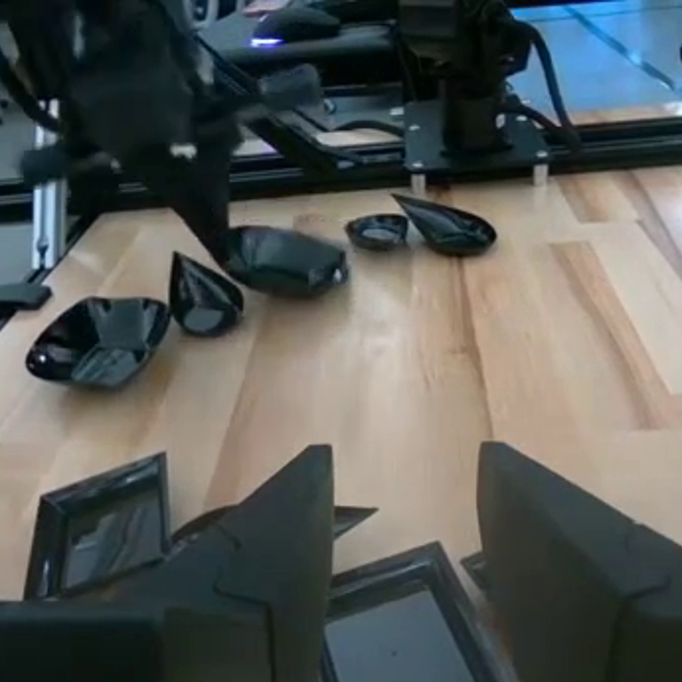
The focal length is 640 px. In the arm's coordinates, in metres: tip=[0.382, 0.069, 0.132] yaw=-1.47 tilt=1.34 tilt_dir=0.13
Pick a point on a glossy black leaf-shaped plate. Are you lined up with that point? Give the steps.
Glossy black leaf-shaped plate: pixel (99, 342)
Going straight down, the gripper lands: below the picture
Error right in the picture ≈ -0.180 m
Error up in the picture ≈ 0.254 m
Picture right, in the arm's axes = (cos(yaw), sin(yaw)) = (cos(-1.47), sin(-1.47)) = (0.101, -0.995)
Picture up, in the arm's axes = (-sin(yaw), cos(yaw)) = (0.995, 0.101)
Move = error right × picture right + error up × picture up = -0.180 × (0.101, -0.995) + 0.254 × (0.995, 0.101) = (0.235, 0.205) m
Target = tip + move = (0.382, 0.069) + (0.235, 0.205) = (0.617, 0.274) m
Length of the move = √(0.235² + 0.205²) = 0.312 m
Lined up (within 0.02 m)? 0.312 ≥ 0.02, so no
